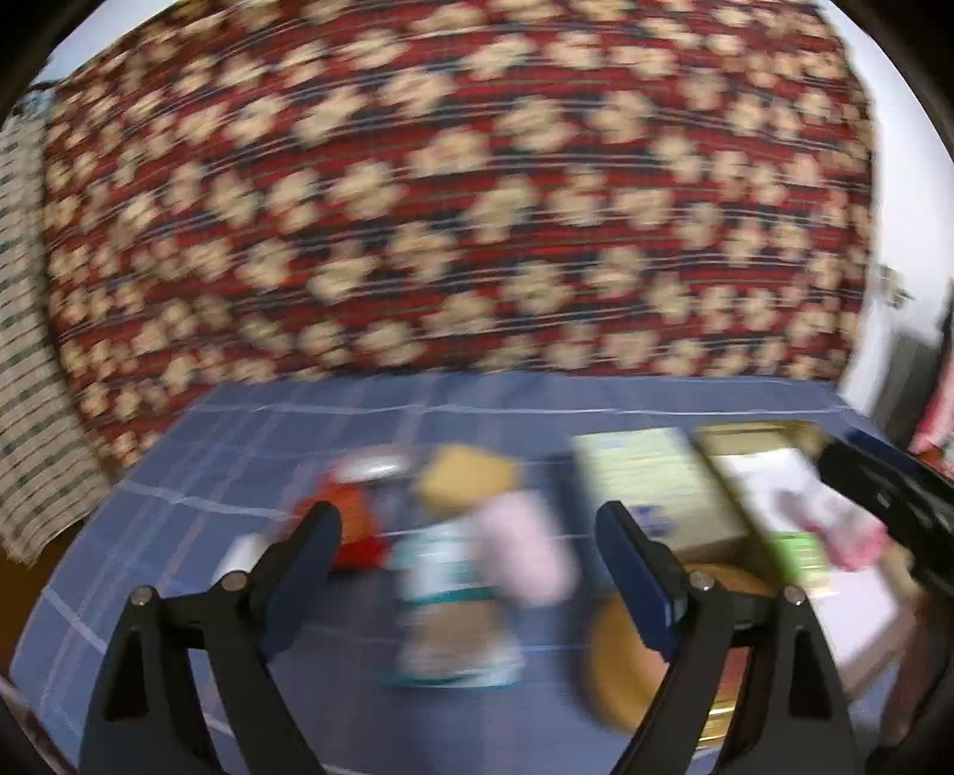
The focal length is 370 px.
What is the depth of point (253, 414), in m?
0.422
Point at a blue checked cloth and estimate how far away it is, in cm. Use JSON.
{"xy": [250, 450], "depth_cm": 35.4}
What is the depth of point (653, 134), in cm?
30.7
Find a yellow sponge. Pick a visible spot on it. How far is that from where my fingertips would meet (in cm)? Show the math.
Where the fingertips would meet: at (466, 502), depth ~ 13.1 cm
Yellow sponge: at (462, 474), depth ~ 26.8 cm
Ahead = object depth - fingertip depth = 26.8 - 13.1 = 13.7 cm
Right of the fingertips ~ -0.3 cm
Down from the fingertips ~ 1.5 cm
Straight-line distance = sqrt(ahead**2 + right**2 + down**2) = sqrt(13.7**2 + (-0.3)**2 + 1.5**2) = 13.8 cm
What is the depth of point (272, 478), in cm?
31.5
